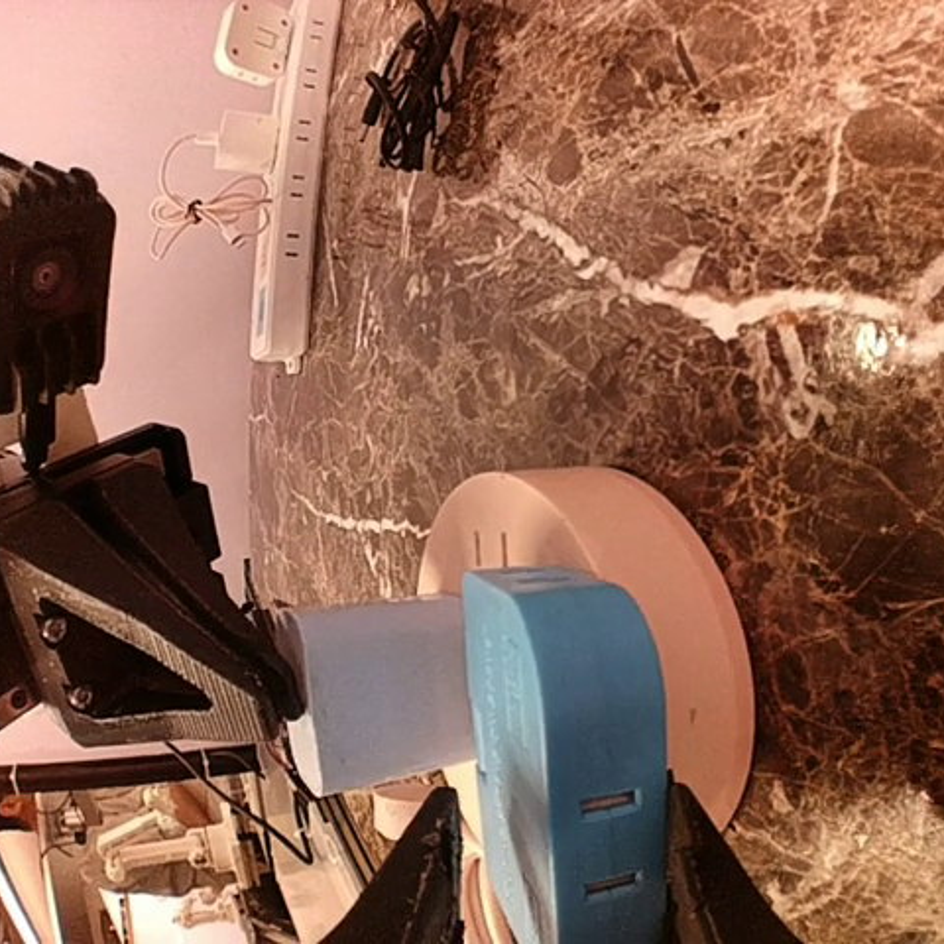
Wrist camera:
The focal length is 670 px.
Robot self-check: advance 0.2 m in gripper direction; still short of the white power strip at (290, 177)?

yes

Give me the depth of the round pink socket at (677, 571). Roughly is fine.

Along the camera's viewing axis, the round pink socket at (677, 571) is 0.12 m out.

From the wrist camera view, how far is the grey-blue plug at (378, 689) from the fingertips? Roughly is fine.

The separation between the fingertips and the grey-blue plug at (378, 689) measures 0.06 m.

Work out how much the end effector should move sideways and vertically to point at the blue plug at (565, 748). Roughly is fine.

The in-plane displacement between the gripper axis and the blue plug at (565, 748) amounts to 0.00 m to the right and 0.02 m up.

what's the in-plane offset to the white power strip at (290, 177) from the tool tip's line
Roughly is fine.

Aligning the claw with the white power strip at (290, 177) in the gripper's own frame takes 0.18 m to the left and 0.09 m up.

